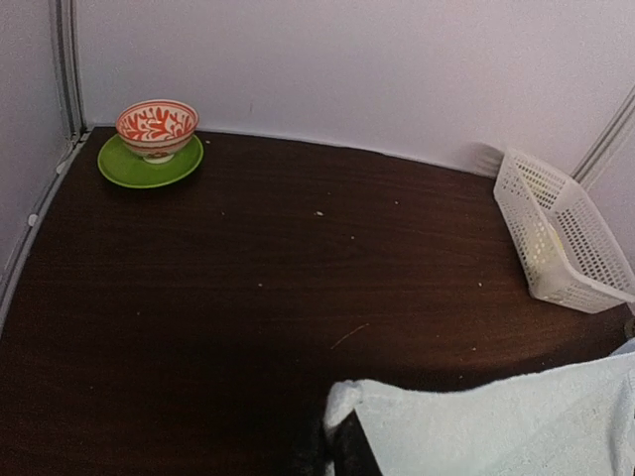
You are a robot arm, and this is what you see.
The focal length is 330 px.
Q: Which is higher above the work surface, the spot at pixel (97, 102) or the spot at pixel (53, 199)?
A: The spot at pixel (97, 102)
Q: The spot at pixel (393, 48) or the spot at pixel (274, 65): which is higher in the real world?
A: The spot at pixel (393, 48)
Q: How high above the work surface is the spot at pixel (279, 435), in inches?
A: 0.0 inches
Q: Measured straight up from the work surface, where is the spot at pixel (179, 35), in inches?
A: 5.8 inches
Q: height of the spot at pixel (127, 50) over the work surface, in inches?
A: 4.8 inches
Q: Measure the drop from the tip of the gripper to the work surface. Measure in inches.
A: 7.6 inches
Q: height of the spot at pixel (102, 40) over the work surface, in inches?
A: 5.4 inches
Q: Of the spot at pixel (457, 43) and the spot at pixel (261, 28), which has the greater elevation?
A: The spot at pixel (457, 43)
